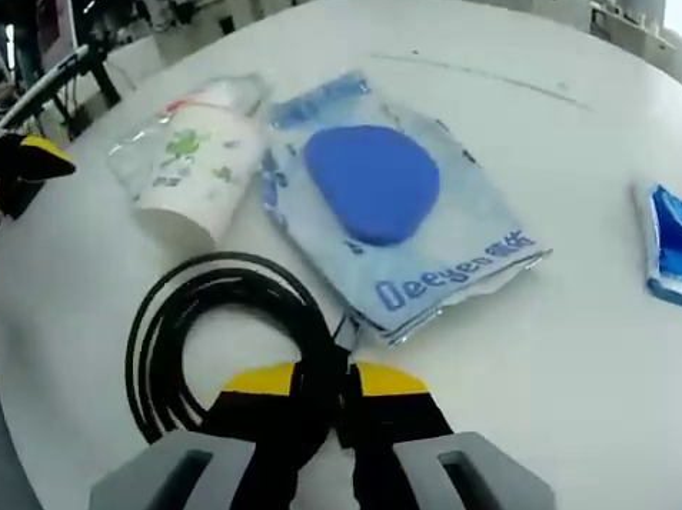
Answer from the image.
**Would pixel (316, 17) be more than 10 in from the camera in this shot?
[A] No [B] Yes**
B

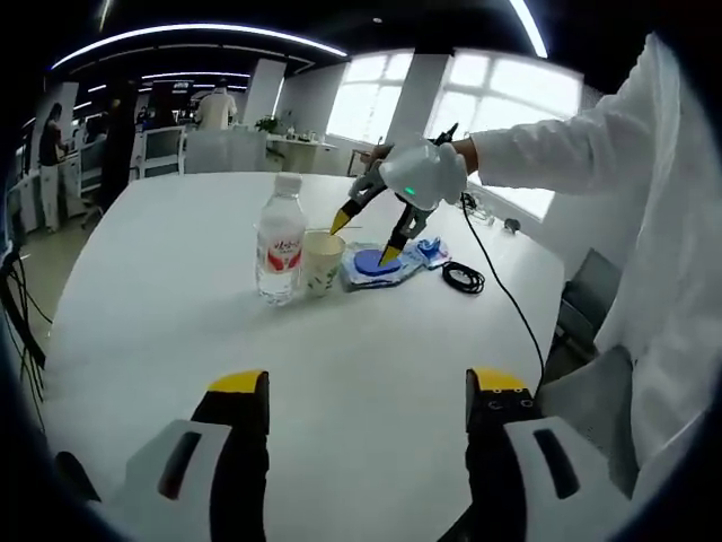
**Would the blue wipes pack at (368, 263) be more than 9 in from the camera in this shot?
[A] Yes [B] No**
A

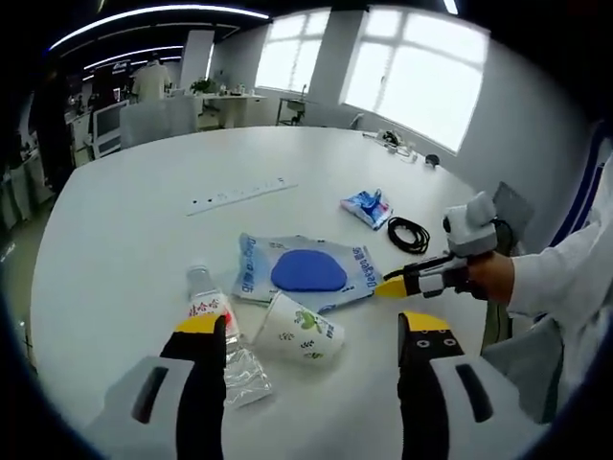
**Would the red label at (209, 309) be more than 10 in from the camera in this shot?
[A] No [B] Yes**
A

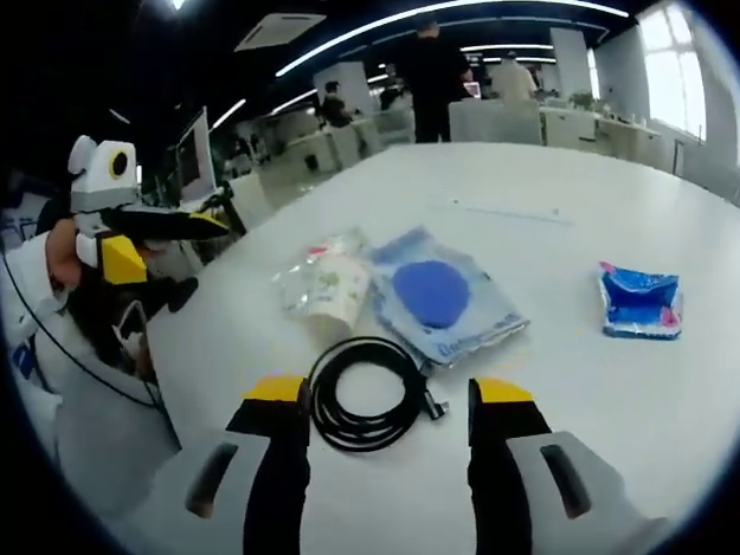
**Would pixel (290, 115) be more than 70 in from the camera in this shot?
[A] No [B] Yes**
B

